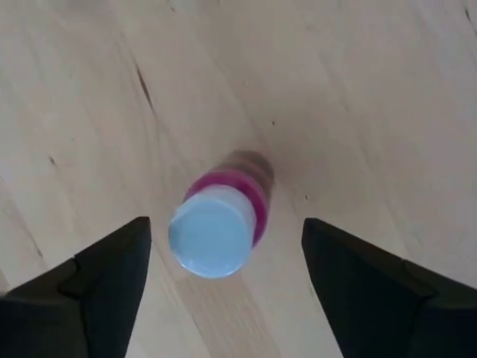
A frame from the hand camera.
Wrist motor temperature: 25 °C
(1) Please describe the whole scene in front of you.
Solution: A small bottle-like object with a pale blue-white top and a pink or magenta band is on a light wood-grain surface. Two dark gripper fingers come in from the bottom corners, one on either side of it. The rest of the surface looks mostly clear.
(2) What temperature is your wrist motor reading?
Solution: My wrist motor is reading 25 °C.
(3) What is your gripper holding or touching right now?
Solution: Nothing; the fingers are open.
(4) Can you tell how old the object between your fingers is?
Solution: No, I can't tell its age from this photo.
